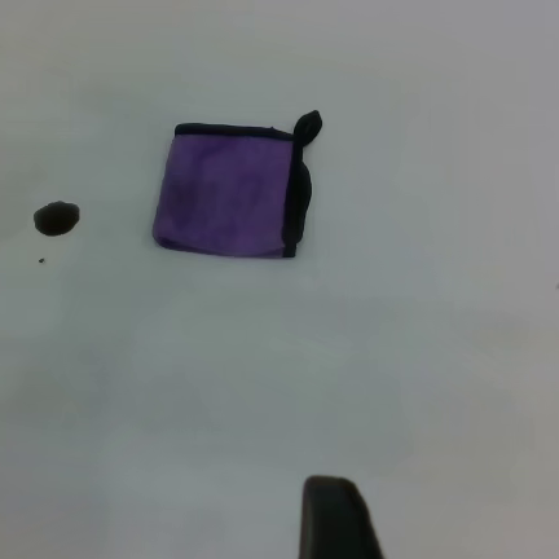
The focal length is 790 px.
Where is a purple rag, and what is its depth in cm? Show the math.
Position in the image: (237, 189)
Endpoints: (166, 168), (310, 190)
Size in pixels = √((310 − 166)² + (190 − 168)²) = 146 px
Real size ≈ 11.3 cm
Depth = focal length × real size / size in pixels = 790 × 11.3 / 146 = 61.1 cm
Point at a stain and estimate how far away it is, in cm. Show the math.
Position in the image: (56, 219)
Endpoints: (34, 219), (78, 219)
Size in pixels = 78 − 34 = 44 px
Real size ≈ 3.4 cm
Depth = focal length × real size / size in pixels = 790 × 3.4 / 44 = 61.0 cm
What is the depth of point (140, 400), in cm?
52.1
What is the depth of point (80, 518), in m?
0.482
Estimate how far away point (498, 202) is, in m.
0.584
